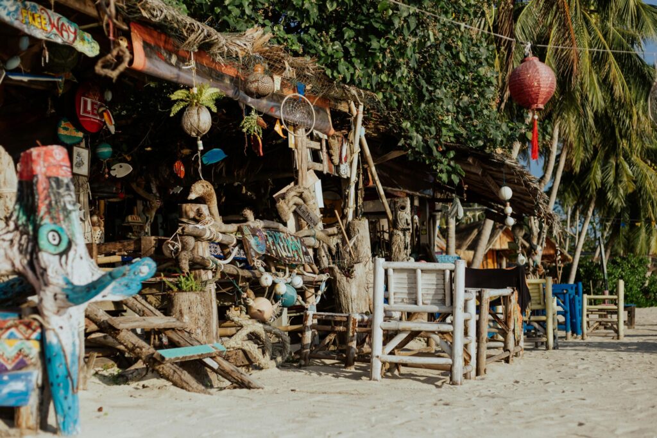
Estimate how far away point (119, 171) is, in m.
9.297
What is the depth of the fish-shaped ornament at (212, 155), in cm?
817.2
